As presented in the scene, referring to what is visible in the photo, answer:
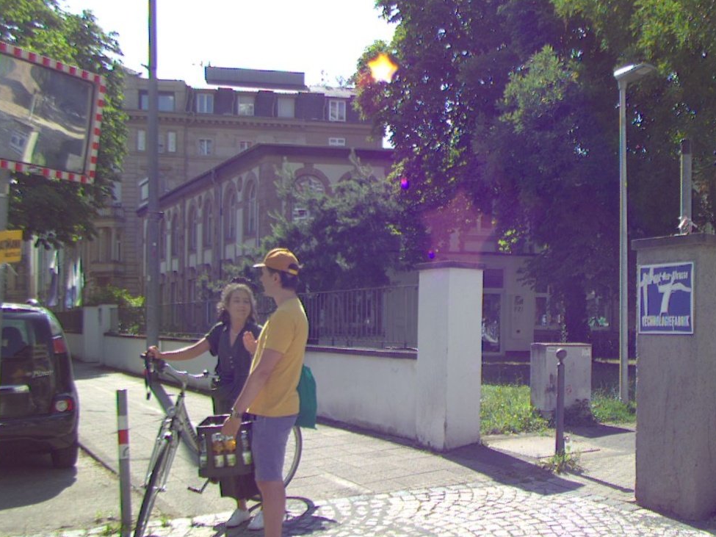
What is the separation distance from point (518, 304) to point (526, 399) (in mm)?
17452

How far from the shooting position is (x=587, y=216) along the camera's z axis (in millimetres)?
15389

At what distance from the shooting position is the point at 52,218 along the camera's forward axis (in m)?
26.9

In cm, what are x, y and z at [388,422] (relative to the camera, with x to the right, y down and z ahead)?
(37, 175, 857)

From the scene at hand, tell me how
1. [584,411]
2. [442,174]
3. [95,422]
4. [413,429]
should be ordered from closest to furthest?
[413,429]
[584,411]
[95,422]
[442,174]

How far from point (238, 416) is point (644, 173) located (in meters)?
11.7

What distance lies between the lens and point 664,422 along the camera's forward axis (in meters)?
5.03

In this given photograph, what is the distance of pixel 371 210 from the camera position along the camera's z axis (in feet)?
69.3

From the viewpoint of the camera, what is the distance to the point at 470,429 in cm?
754

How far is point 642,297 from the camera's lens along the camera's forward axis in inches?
208

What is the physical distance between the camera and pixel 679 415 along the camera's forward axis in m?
4.92

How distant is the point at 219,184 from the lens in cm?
3377

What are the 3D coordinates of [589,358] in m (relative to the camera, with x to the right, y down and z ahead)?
(3.04, 1.13, 9.24)

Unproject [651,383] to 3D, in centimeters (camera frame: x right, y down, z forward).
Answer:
(219, 82, 515)

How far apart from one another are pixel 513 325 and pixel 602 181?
11.0 meters

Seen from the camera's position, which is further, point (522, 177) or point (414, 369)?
point (522, 177)

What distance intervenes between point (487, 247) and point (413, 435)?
70.6 ft

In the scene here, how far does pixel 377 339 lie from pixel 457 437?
2.03 metres

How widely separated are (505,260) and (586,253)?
8919 millimetres

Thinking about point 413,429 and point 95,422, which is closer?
point 413,429

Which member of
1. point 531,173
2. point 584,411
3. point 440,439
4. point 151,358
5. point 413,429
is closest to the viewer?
point 151,358

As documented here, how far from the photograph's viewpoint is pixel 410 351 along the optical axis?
8.17 metres

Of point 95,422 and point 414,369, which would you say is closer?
point 414,369
